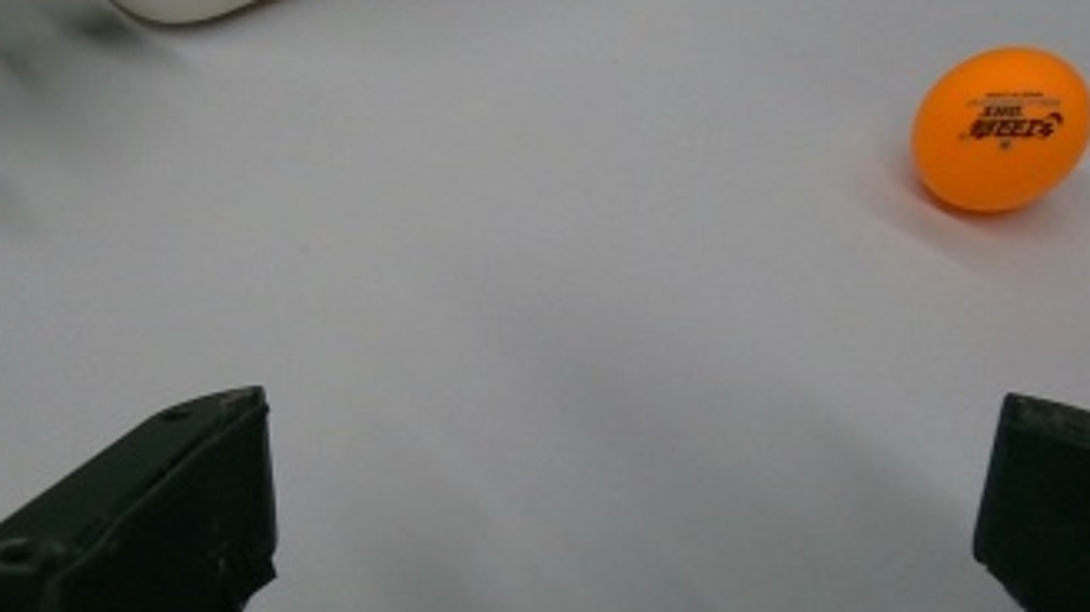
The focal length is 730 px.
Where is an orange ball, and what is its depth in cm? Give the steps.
Location: (1005, 121)
Endpoints: (967, 60), (1035, 197)
Size in the image = sqrt((1035 - 967)**2 + (197 - 60)**2) = 153 px
Physical size ~ 3.8 cm
Distance = focal length * physical size / size in the image = 730 * 3.8 / 153 = 18.1 cm
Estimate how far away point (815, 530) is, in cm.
14.3
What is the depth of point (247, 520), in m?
0.08
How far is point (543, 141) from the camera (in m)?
0.23
